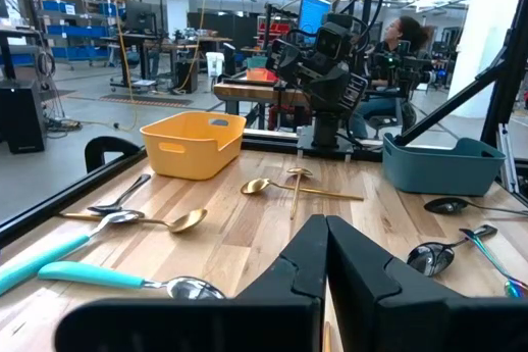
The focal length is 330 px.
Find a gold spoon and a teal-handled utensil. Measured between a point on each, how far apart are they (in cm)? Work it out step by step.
Gold spoon: pixel (190, 220), depth ≈ 43.3 cm
Teal-handled utensil: pixel (186, 287), depth ≈ 33.0 cm
Difference in the image plane ≈ 5.9 cm
Depth difference = 43.3 - 33.0 = 10.3 cm
Distance = sqrt(difference in the image plane^2 + depth difference^2) = sqrt(5.9^2 + 10.3^2) = 11.9 cm
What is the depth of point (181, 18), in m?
4.795
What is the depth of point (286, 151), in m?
0.772
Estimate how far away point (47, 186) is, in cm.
237.9
